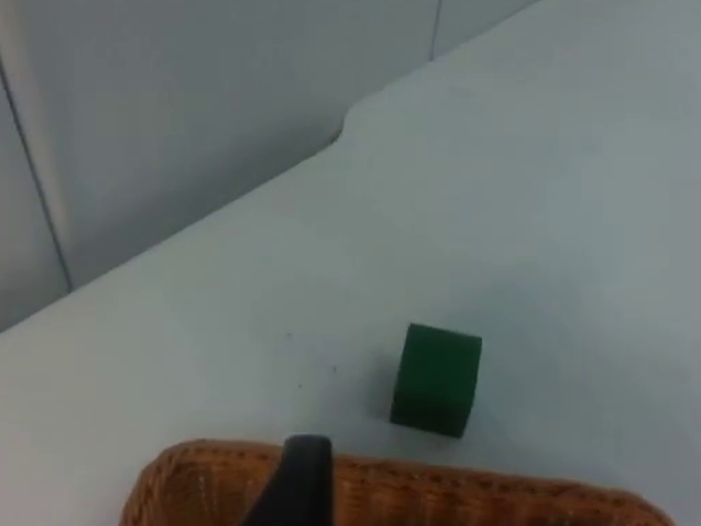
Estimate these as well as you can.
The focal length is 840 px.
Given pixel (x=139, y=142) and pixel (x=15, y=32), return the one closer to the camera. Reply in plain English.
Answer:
Pixel (x=15, y=32) is in front.
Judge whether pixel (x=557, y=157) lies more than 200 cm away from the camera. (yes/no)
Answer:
no
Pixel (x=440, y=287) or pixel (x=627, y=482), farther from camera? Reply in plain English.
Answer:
Pixel (x=440, y=287), it's more distant.
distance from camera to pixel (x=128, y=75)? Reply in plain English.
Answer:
About 56.6 cm.
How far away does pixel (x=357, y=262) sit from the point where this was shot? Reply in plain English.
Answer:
I'd estimate 64.5 cm.
